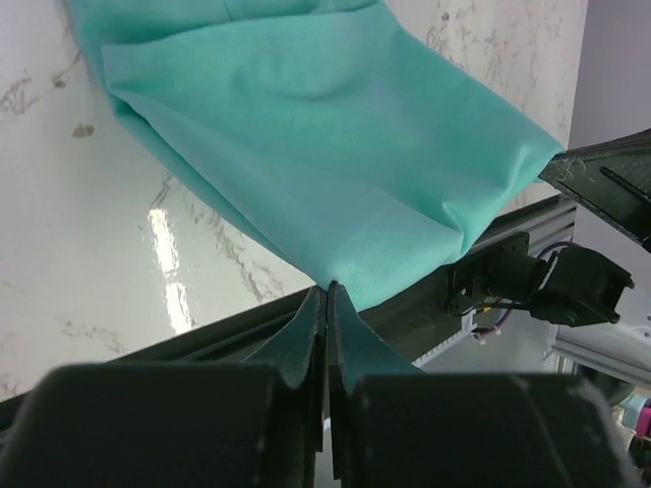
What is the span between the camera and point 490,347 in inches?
23.93

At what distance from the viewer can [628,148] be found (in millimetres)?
237

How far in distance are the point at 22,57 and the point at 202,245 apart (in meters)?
0.137

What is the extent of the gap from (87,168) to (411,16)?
295 mm

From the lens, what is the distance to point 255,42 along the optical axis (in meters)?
0.246

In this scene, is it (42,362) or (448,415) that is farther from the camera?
(42,362)

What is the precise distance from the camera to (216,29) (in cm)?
23.1

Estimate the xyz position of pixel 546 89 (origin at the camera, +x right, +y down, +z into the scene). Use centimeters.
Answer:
(30.3, -21.9, 55.4)

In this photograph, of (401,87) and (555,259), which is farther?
(555,259)

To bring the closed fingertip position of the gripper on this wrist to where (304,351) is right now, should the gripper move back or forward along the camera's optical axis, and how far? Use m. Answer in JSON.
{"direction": "back", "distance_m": 0.064}

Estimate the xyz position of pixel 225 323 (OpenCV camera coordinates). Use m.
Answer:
(-0.079, 0.059, 0.298)

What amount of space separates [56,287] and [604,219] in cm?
33.1

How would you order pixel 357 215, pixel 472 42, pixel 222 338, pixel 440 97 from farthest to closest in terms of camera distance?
pixel 472 42, pixel 222 338, pixel 440 97, pixel 357 215

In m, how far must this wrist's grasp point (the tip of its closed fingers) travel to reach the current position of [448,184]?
0.117

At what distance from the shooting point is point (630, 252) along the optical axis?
67.7 cm

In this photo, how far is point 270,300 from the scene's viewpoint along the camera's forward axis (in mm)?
320

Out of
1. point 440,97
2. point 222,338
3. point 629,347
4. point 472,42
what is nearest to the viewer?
point 440,97

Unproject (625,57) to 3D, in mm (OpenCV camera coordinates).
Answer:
(457, -293, 613)

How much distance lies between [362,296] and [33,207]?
180 millimetres

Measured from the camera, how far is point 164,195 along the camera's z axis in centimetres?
24.9

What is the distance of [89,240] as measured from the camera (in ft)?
0.745

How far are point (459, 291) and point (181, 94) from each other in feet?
1.274

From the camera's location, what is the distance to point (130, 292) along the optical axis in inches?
9.79

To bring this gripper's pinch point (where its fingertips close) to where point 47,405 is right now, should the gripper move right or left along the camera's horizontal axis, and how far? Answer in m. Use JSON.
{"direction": "left", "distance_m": 0.021}

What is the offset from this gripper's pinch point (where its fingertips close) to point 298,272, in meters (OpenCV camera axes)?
(-0.026, 0.004, 0.186)

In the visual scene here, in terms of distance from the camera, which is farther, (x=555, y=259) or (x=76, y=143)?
(x=555, y=259)

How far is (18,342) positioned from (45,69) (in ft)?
0.476
